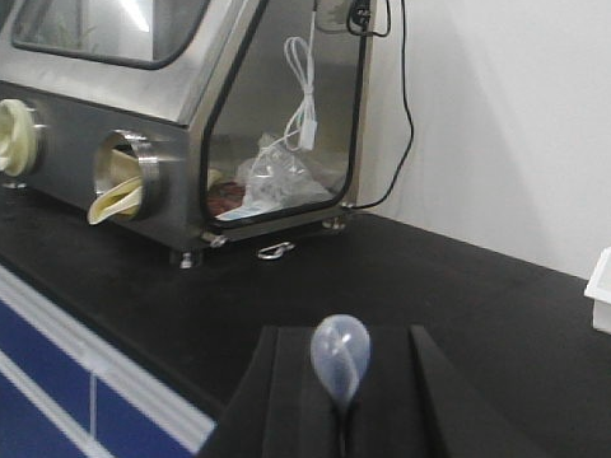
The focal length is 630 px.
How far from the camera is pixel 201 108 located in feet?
3.087

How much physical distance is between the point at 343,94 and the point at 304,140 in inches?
5.02

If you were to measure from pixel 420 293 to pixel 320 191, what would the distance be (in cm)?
34.0

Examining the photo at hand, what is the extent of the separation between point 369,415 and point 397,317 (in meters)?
0.824

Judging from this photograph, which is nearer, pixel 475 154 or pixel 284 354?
pixel 284 354

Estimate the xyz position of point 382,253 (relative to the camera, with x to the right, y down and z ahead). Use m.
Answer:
(0.144, 0.047, 1.168)

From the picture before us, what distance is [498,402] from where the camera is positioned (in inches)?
27.57

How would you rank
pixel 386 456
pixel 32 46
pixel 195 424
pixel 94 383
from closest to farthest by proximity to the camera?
pixel 386 456 → pixel 195 424 → pixel 94 383 → pixel 32 46

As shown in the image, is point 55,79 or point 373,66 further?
point 373,66

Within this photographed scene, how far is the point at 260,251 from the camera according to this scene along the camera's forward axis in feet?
3.663

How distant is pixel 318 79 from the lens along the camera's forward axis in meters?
1.169

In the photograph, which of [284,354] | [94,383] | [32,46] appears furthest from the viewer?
[32,46]

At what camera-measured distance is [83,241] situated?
3.676 ft

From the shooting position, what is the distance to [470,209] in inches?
49.51

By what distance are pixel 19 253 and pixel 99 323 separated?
0.986ft

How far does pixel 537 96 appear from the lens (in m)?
1.117

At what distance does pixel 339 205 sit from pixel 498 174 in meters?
0.320

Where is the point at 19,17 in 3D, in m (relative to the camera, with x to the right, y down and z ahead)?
(-0.586, -0.438, 1.321)

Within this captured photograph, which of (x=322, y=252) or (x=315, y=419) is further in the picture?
(x=322, y=252)

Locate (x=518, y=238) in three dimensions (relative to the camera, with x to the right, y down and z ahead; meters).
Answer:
(0.412, 0.019, 1.194)

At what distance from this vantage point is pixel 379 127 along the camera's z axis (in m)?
1.376

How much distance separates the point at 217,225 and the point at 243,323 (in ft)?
0.753

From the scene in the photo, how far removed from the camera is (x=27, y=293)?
1.032 m
